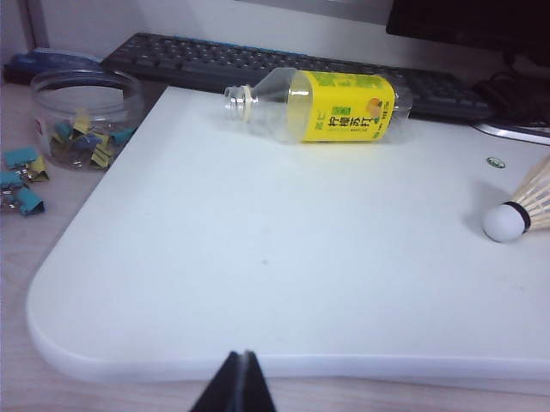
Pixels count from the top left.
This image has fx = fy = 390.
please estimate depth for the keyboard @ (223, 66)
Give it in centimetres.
About 44.6 centimetres

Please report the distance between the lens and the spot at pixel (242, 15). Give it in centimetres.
About 51.9 centimetres

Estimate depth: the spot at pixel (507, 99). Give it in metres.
About 0.485 metres

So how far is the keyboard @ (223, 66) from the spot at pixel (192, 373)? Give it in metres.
About 0.355 metres

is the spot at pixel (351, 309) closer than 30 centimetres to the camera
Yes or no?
Yes

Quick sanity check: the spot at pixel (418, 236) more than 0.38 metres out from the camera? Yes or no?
No

